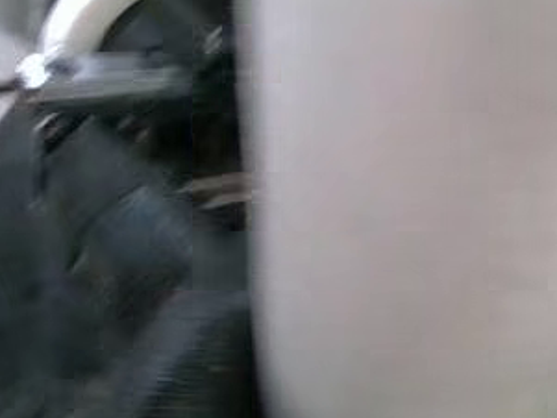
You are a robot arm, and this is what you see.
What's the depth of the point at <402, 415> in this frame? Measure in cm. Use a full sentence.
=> Relative to the camera, the point at <402, 415> sits at a depth of 6.3 cm.
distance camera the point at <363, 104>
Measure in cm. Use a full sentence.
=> The camera is separated from the point at <363, 104> by 5.4 cm.
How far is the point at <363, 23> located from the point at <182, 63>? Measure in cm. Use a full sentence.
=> The 3D distance between the point at <363, 23> and the point at <182, 63> comes to 10.3 cm.
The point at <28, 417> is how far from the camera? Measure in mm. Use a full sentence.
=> Looking through the camera, the point at <28, 417> is about 237 mm away.
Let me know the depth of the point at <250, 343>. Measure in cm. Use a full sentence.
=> The depth of the point at <250, 343> is 7.2 cm.
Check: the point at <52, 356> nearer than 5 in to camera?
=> nope
